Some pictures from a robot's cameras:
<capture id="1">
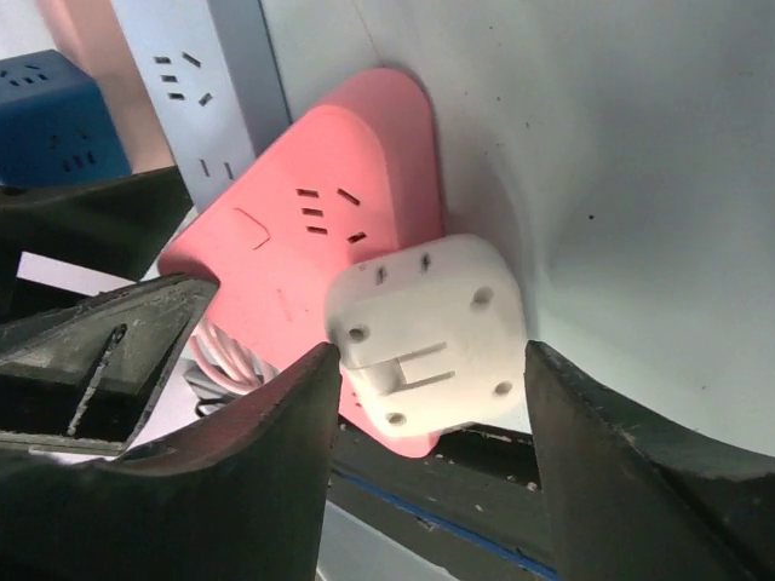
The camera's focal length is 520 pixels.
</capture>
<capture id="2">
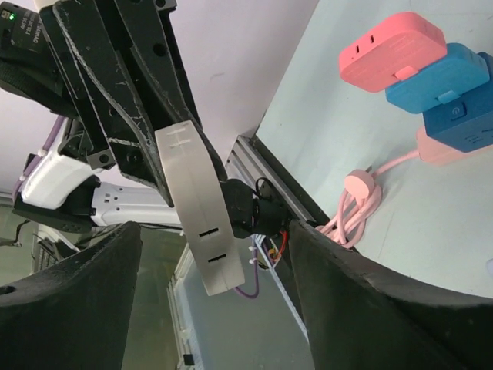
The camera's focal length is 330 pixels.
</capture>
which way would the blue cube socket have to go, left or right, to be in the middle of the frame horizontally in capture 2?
left

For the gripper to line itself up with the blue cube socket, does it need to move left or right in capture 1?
left

